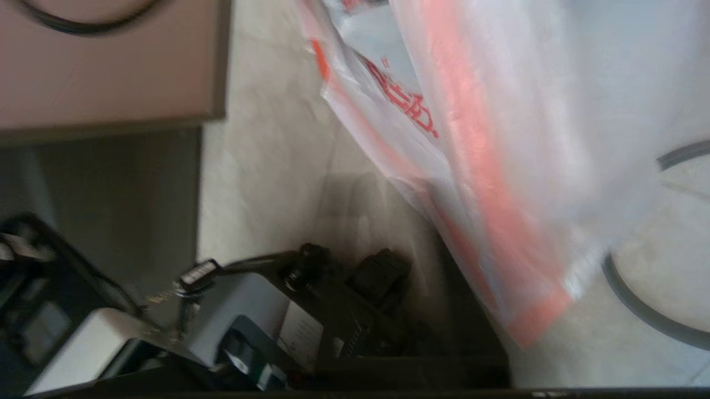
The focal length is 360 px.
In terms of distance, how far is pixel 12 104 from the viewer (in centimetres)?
50.2

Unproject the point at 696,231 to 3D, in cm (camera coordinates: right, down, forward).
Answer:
(40.3, 3.7, 41.5)

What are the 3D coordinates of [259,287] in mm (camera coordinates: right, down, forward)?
(-131, 119, 483)

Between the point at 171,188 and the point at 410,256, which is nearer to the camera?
the point at 410,256

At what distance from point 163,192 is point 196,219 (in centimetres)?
14.6

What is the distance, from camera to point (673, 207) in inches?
16.57

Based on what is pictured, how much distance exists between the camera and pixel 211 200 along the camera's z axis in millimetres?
913

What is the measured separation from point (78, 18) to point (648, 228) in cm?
84.0

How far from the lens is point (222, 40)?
0.708 meters

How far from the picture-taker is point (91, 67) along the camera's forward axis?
1.836ft

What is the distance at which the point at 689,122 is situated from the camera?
39.3 centimetres

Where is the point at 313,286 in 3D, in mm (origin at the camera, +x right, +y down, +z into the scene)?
(-58, 116, 479)

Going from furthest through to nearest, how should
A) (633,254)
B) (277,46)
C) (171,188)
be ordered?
(171,188), (277,46), (633,254)

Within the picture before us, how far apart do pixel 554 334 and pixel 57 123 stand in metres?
0.840

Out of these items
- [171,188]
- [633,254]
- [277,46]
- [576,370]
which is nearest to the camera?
[633,254]

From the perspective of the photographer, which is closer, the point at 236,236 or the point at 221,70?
the point at 221,70

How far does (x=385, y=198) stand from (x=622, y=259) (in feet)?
1.152

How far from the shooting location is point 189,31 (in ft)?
2.172

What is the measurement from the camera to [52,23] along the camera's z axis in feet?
1.647

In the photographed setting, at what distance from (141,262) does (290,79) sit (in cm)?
60.4

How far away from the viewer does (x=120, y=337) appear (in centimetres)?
34.7

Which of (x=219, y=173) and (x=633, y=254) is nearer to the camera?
(x=633, y=254)

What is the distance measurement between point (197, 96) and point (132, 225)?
34.5 centimetres
